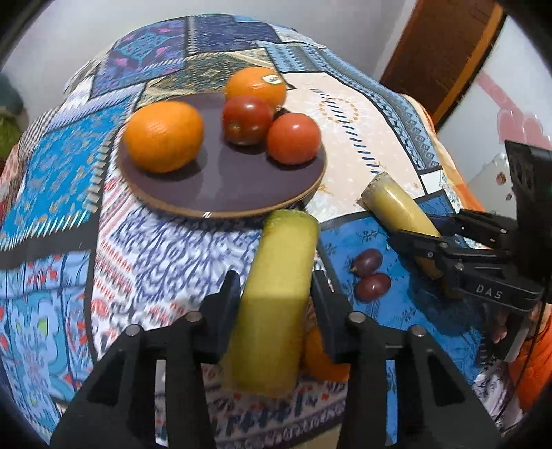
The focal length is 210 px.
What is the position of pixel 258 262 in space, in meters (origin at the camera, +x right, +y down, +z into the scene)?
(-0.010, 0.021, 0.113)

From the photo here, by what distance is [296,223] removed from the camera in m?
0.127

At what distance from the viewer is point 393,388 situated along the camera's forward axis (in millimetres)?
96

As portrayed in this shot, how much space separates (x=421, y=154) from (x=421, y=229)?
0.490 ft

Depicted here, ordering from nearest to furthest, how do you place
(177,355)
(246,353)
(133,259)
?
(177,355) < (246,353) < (133,259)

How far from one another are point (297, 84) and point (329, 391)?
1.226 ft

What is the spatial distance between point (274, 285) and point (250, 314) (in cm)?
1.8

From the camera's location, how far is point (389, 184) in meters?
0.166

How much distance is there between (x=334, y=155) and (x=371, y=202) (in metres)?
0.068

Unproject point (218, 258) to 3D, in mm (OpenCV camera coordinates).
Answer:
(-37, 23, 129)

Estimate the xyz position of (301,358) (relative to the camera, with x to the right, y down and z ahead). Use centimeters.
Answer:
(1.2, 6.8, 9.0)

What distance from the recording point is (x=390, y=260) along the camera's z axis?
6.24 inches

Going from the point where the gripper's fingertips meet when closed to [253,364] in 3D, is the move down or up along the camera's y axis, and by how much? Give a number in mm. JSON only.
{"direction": "down", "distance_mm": 29}

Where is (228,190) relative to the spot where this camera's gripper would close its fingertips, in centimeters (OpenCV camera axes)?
(-3.6, -5.9, 2.5)

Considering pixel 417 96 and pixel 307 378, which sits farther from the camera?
pixel 417 96

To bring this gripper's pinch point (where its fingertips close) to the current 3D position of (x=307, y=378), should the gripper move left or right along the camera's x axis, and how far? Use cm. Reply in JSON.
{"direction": "right", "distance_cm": 1.8}

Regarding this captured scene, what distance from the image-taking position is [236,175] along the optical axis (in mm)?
168

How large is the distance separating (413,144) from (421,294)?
0.666ft

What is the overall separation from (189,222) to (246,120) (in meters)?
0.095

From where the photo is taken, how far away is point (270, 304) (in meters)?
0.095

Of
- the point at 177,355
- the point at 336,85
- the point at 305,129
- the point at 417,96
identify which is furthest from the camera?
the point at 417,96

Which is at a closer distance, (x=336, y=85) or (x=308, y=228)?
(x=308, y=228)

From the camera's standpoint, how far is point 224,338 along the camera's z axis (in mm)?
71

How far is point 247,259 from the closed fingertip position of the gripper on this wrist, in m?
0.022

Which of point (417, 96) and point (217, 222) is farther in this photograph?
point (417, 96)

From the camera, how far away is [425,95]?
1.266 metres

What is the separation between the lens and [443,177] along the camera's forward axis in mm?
226
